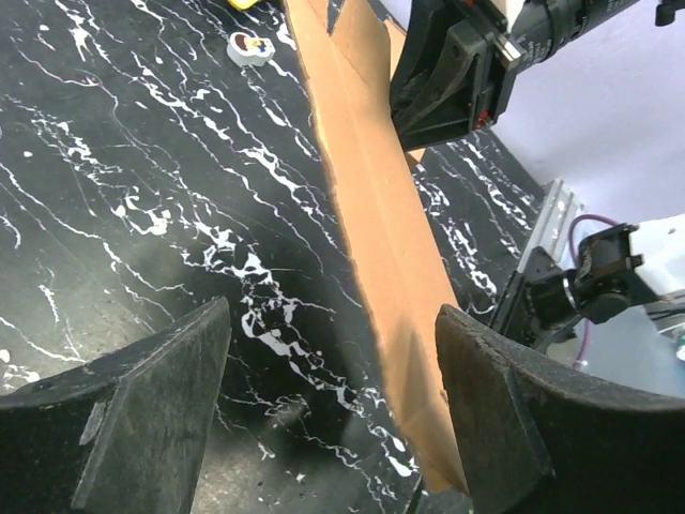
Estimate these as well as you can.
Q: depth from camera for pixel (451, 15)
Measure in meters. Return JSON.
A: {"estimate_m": 0.252}
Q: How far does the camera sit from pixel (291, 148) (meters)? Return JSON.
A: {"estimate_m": 0.441}
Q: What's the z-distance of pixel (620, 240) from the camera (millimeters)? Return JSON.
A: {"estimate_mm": 447}
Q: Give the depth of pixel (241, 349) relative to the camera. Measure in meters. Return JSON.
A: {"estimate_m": 0.334}
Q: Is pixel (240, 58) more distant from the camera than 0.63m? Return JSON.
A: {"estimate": false}
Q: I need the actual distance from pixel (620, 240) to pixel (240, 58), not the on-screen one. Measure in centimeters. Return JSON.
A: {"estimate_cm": 44.9}
